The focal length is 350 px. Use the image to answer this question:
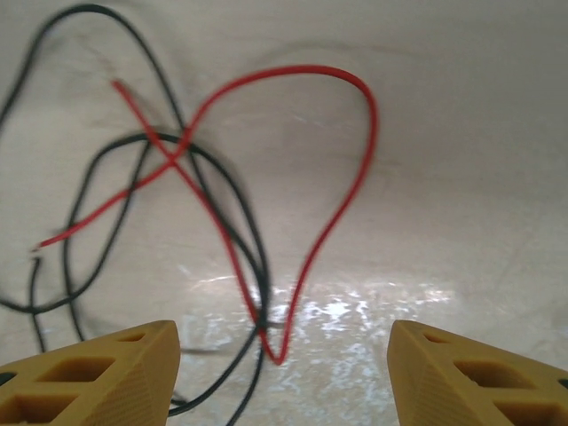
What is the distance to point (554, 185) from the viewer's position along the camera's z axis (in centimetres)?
13.5

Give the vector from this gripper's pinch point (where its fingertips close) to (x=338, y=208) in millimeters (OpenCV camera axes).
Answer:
(25, -35, 63)

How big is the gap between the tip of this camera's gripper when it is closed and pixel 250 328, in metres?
0.094

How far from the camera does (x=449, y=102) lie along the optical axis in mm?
138

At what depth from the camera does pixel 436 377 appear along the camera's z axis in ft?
0.222

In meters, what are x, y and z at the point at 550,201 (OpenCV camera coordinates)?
(0.105, -0.004, 0.136)

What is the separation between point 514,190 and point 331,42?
0.095m

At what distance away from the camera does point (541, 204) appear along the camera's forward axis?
13.7 centimetres

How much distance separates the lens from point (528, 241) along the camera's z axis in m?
0.141

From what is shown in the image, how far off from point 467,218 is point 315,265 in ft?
0.225

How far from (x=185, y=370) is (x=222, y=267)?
6.9 centimetres

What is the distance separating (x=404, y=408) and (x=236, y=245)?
10.6 centimetres

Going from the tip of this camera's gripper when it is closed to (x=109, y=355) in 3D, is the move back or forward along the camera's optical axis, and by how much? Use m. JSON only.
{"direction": "back", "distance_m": 0.022}

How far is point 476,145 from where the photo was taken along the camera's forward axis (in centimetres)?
13.8

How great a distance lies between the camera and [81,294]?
0.201 meters

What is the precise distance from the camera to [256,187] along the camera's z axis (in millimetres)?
165

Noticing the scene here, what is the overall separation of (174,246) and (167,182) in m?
0.034

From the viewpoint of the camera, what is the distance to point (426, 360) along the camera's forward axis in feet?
0.236

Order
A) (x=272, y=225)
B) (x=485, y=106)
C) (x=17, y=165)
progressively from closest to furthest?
(x=485, y=106), (x=272, y=225), (x=17, y=165)

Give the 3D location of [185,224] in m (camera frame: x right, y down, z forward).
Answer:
(-0.049, 0.007, 0.178)

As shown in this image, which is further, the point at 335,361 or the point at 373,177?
the point at 335,361

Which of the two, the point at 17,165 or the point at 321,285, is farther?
the point at 17,165

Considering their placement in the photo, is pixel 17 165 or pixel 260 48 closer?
pixel 260 48

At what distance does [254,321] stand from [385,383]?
2.79 inches

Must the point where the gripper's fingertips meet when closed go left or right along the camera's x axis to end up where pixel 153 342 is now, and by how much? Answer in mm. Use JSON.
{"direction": "left", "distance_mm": 30}

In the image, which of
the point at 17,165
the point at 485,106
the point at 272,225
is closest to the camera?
the point at 485,106

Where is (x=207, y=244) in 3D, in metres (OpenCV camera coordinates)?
(-0.038, 0.017, 0.178)
